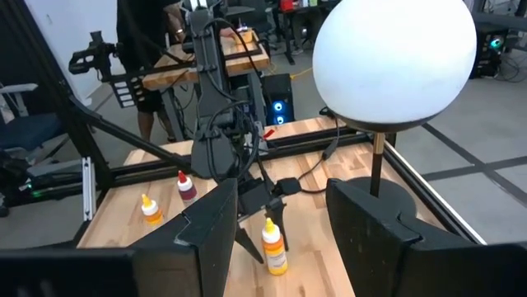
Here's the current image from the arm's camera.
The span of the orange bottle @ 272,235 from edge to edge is 3.3 centimeters.
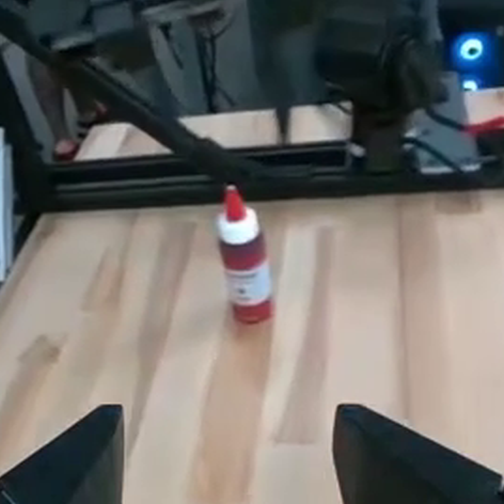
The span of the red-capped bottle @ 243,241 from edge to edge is 3.4 centimeters.
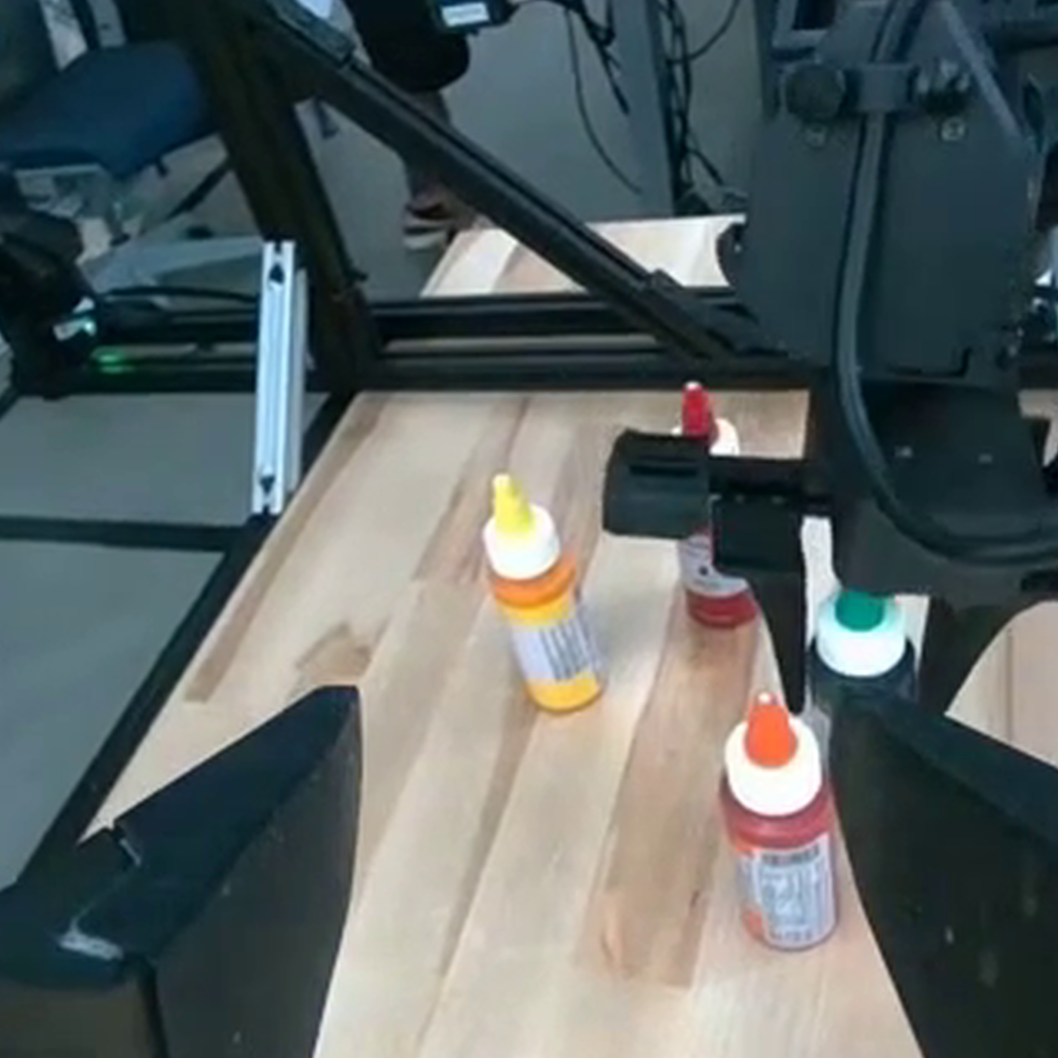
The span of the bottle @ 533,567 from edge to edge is 3.1 centimeters.
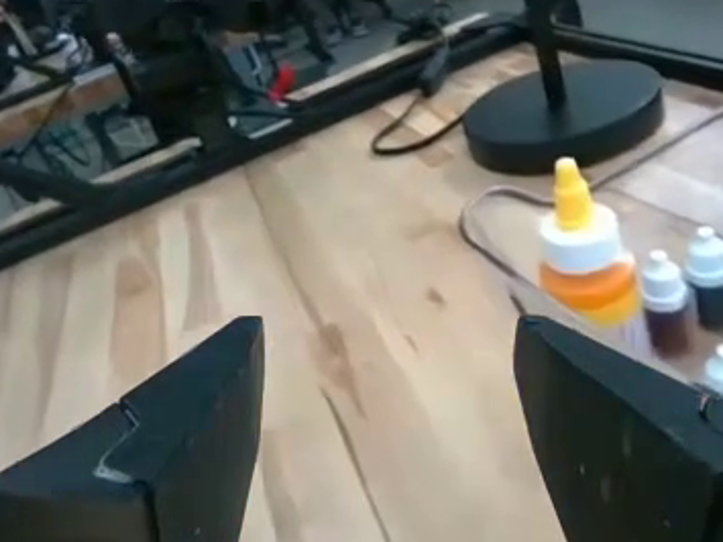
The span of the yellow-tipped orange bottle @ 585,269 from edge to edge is 2.9 centimeters.
